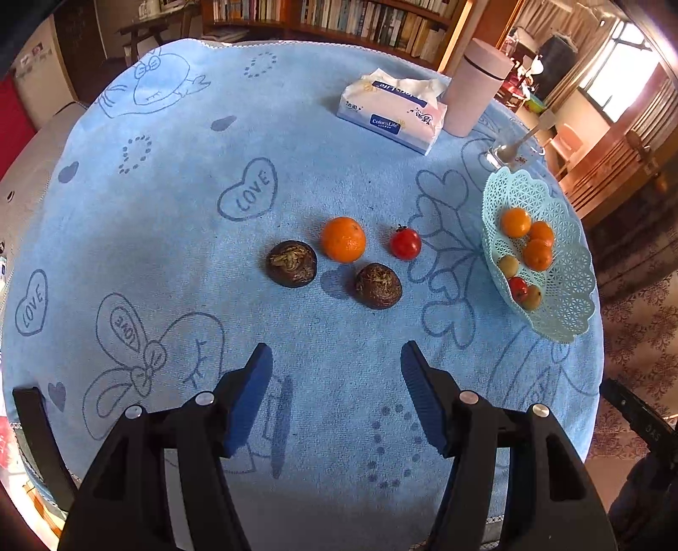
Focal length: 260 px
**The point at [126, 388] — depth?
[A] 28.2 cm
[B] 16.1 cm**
B

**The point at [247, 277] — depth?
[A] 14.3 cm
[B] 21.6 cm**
B

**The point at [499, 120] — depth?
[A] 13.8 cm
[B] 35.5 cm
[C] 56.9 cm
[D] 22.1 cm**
B

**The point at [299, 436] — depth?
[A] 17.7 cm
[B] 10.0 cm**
A

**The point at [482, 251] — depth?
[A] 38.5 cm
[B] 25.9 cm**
B

